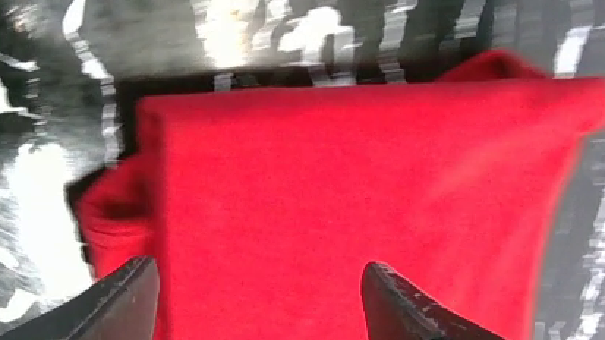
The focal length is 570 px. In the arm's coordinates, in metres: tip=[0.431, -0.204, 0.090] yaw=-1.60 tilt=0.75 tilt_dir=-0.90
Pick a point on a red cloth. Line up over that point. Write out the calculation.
Red cloth: at (262, 195)
Going straight down, the gripper lands at: (175, 211)
Offset right in the image ≈ 0.033 m
Offset up in the image ≈ -0.001 m
Image right, in the arm's axes = (cos(yaw), sin(yaw)) = (cos(-1.60), sin(-1.60)) = (-0.029, -1.000)
Image up, in the arm's axes = (-sin(yaw), cos(yaw)) = (1.000, -0.029)
Move = offset right × image right + offset up × image up = 0.033 × (-0.029, -1.000) + (-0.001) × (1.000, -0.029) = (-0.002, -0.033) m
Target = tip + move = (0.431, -0.204) + (-0.002, -0.033) = (0.429, -0.237) m
Distance to move = √((-0.002)² + (-0.033)²) = 0.033 m
Lined up before moving (within 0.02 m)? 0.033 ≥ 0.02, so no
